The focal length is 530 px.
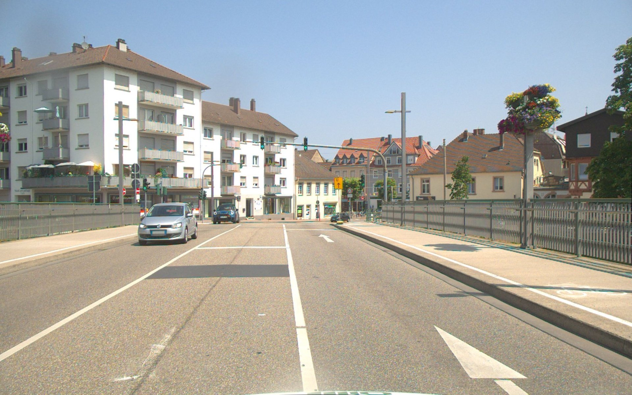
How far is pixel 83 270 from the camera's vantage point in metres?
12.1

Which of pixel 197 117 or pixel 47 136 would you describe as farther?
pixel 197 117

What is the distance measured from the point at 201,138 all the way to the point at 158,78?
864cm

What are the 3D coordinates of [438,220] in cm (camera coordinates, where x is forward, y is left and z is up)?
(2299, -507, -108)

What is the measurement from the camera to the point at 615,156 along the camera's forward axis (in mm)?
34365

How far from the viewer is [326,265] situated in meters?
12.5

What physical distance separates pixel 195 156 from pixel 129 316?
187ft

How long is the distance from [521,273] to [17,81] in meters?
61.5

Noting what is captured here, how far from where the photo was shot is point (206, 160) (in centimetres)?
6590

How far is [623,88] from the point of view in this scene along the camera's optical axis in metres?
34.7

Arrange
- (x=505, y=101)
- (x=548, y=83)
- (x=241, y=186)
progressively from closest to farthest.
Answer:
(x=548, y=83) < (x=505, y=101) < (x=241, y=186)

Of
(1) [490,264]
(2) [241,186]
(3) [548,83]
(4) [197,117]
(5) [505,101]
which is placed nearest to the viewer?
(1) [490,264]

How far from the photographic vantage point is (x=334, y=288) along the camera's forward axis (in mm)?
9304

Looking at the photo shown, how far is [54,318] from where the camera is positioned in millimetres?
6930

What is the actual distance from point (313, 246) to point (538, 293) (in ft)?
33.2

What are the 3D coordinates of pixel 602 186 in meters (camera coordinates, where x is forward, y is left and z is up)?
(34.06, -18.01, 0.50)

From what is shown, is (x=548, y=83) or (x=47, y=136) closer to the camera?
(x=548, y=83)

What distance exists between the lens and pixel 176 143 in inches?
2356

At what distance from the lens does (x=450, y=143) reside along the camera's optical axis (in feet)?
247

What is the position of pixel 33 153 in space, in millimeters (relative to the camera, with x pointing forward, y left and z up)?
(56506, 30549, 4129)

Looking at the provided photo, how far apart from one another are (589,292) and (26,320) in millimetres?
7865

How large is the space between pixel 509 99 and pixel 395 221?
16.9 metres

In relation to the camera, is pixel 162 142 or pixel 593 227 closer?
pixel 593 227
